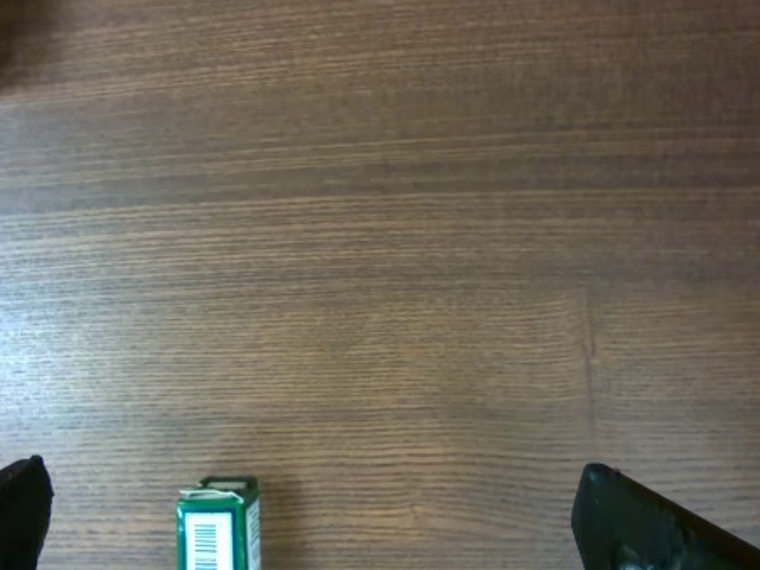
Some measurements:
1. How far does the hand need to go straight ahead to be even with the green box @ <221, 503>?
7.9 cm
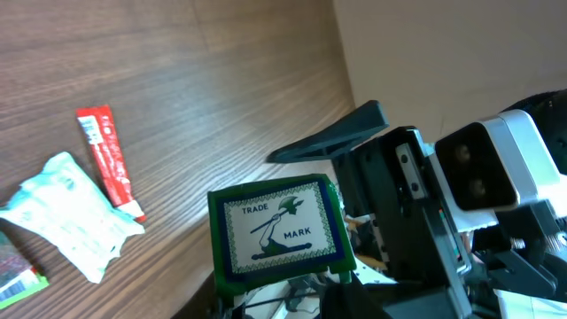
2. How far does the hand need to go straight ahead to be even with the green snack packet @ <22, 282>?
12.9 cm
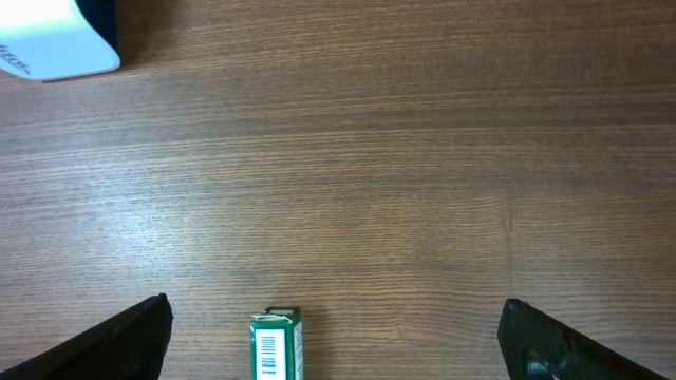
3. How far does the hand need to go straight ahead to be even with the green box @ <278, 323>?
7.9 cm
